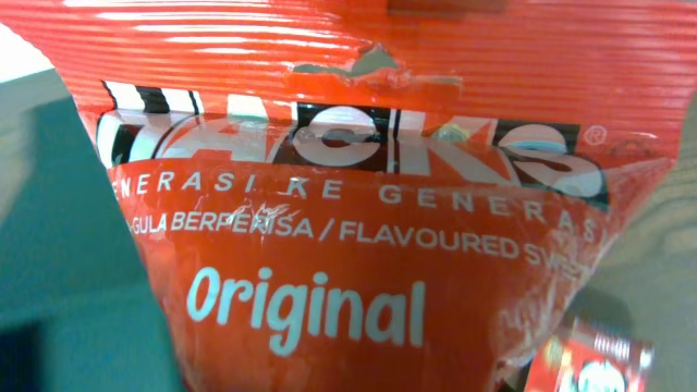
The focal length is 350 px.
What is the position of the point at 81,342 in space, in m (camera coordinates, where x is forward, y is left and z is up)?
(0.361, 0.273, -0.153)

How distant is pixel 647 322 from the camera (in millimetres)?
302

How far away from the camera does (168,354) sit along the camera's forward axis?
1.145 ft

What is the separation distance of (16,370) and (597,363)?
531 millimetres

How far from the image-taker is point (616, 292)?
1.013 feet

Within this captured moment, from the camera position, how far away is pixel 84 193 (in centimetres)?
39.1

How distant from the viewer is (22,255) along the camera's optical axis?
388mm

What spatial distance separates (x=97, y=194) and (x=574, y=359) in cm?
48.3

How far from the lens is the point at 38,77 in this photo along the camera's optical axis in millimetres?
427

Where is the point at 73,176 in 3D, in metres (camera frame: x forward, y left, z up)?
(0.397, 0.308, 0.020)

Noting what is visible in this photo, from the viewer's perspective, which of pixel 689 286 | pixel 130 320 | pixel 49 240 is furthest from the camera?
pixel 49 240

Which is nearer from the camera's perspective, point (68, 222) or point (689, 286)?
point (689, 286)

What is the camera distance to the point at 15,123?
0.419 meters

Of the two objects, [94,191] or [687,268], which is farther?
[94,191]

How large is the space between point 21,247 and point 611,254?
605 millimetres

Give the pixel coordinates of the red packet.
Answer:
(359, 218)

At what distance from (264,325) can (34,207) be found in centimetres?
48.0

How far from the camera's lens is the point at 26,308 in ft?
1.231
